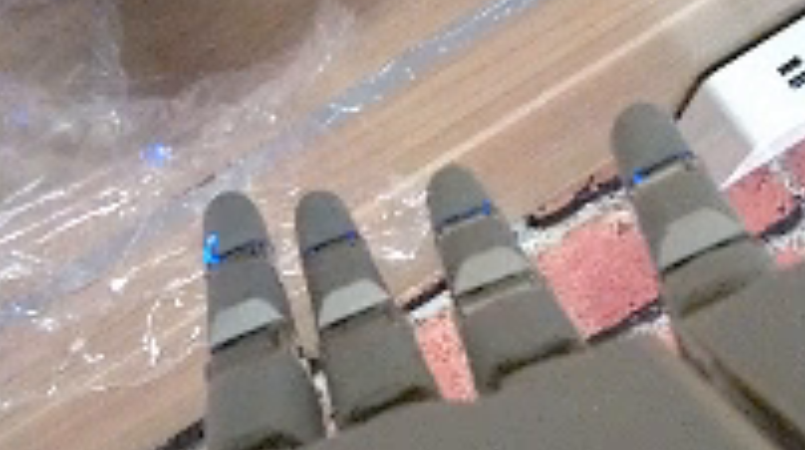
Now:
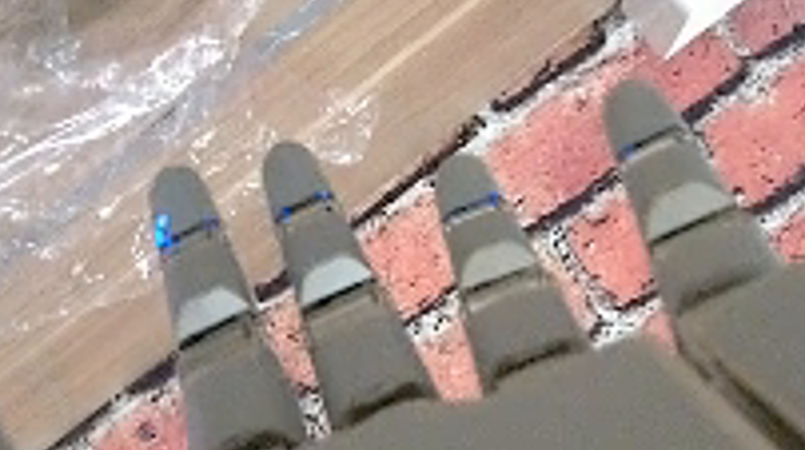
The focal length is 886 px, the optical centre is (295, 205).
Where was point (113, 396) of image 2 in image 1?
out of view
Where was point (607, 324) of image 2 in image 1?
out of view
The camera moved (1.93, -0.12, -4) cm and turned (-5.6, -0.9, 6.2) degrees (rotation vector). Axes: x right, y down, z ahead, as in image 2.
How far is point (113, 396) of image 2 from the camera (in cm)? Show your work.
Match in image 1: out of view, so can't triangulate
Estimated depth ≈ 57.3 cm
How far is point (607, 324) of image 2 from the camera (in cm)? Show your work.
Match in image 1: out of view, so can't triangulate
Estimated depth ≈ 53.7 cm
